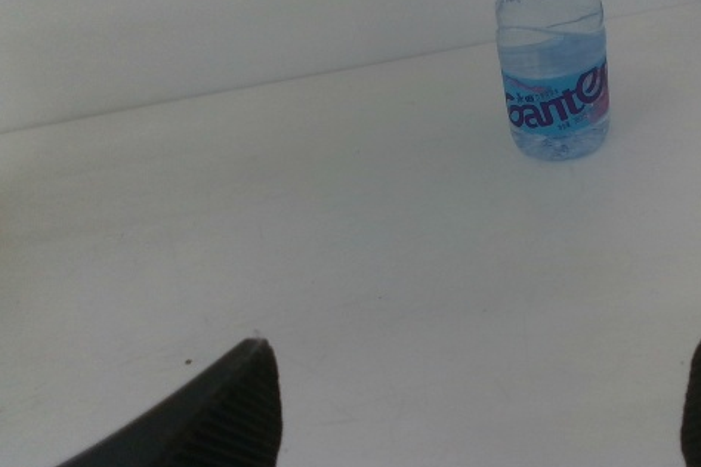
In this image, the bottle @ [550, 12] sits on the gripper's right.
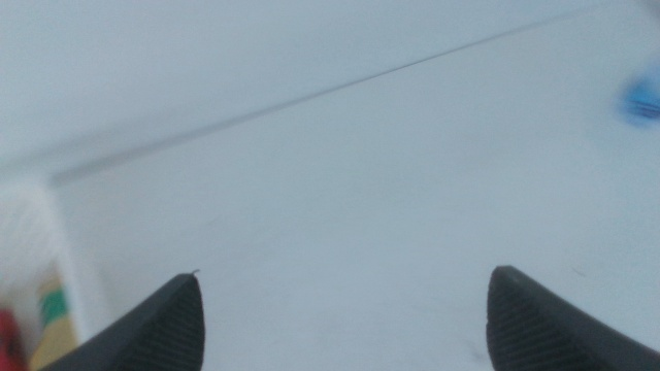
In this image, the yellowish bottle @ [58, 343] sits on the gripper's left.
